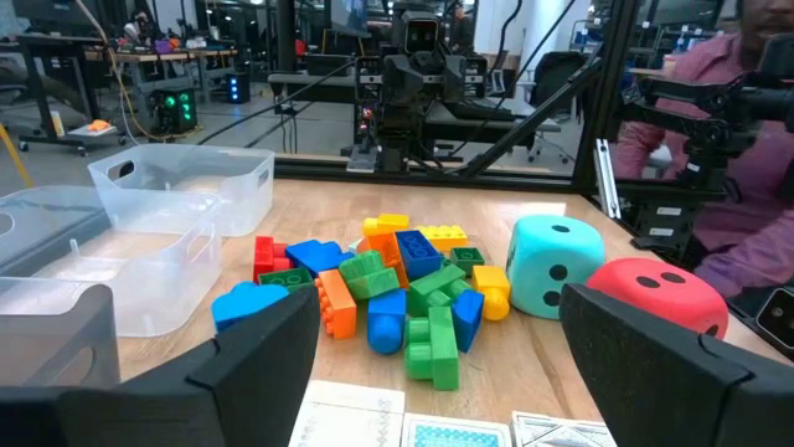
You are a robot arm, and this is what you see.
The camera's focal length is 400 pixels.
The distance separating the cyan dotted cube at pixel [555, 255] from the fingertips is 28 centimetres.
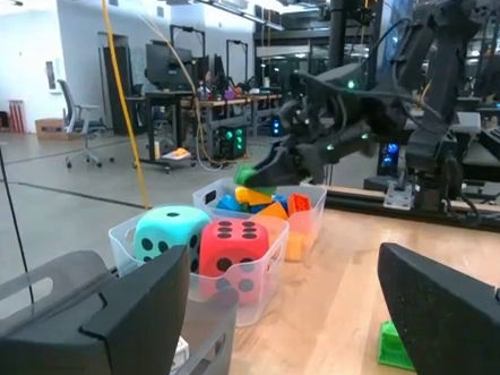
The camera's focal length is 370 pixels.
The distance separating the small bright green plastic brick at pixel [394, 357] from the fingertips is 31 centimetres.
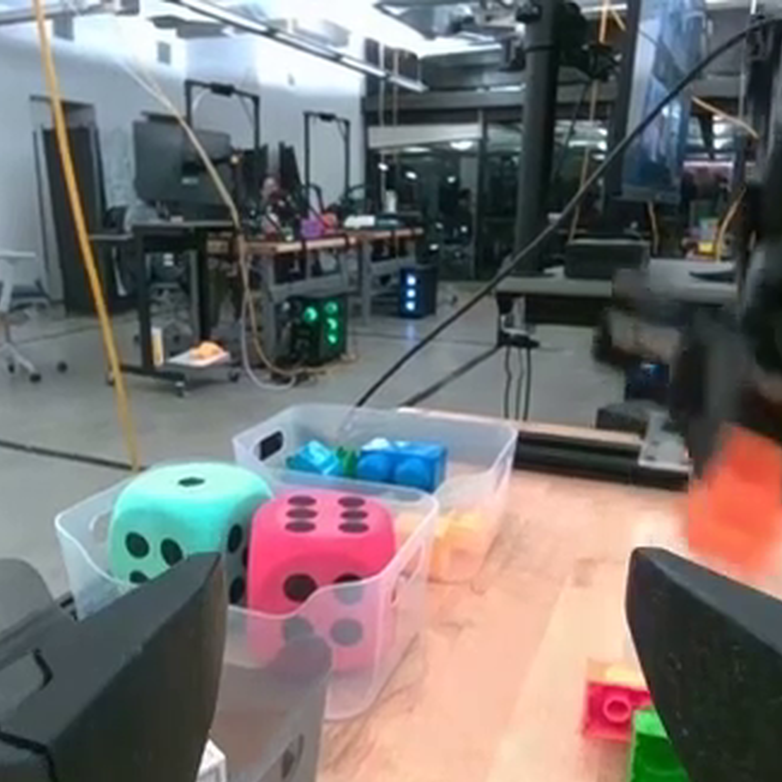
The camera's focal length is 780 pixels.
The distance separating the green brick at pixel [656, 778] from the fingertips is 30 centimetres.
